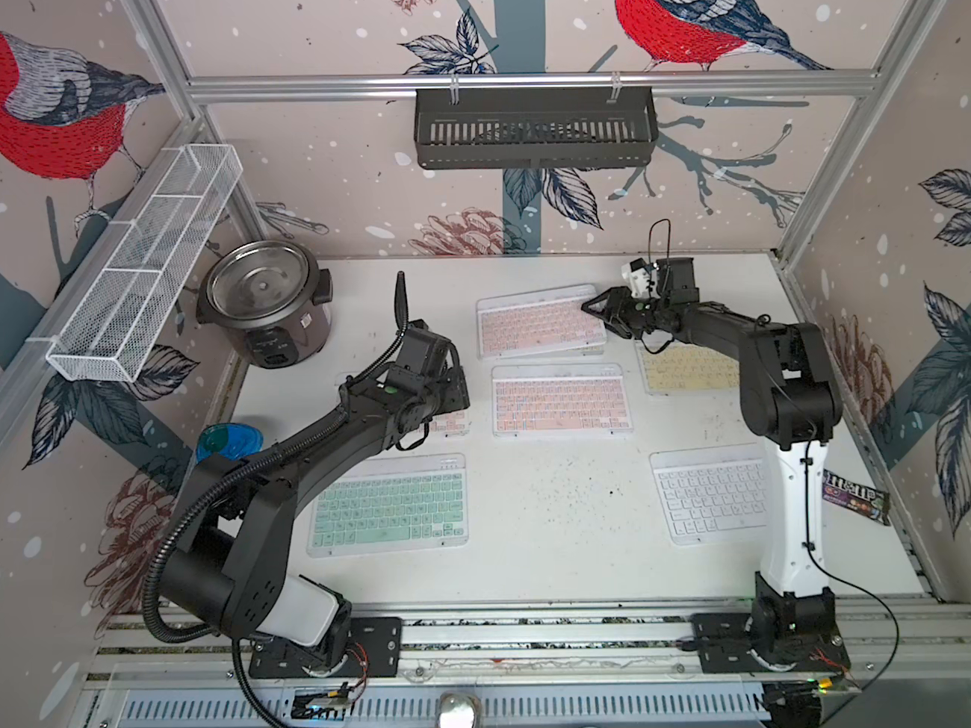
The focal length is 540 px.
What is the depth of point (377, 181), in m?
1.13
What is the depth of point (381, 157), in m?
1.09
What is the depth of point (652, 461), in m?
0.92
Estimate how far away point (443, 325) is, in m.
1.11
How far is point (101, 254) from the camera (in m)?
0.74
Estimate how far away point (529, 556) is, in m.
0.83
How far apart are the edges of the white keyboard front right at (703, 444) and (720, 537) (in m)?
0.15
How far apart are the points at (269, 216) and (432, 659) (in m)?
0.91
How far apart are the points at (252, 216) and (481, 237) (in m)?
0.50
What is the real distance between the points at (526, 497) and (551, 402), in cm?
18.3
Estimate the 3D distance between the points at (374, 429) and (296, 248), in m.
0.53
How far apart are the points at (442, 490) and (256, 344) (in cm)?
40.7
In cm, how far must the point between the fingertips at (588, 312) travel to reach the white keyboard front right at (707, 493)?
38.4
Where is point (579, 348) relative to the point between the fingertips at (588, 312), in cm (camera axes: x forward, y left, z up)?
-1.4, 2.0, -7.0
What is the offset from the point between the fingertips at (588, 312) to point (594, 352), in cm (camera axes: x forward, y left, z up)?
-1.1, -1.0, -7.7
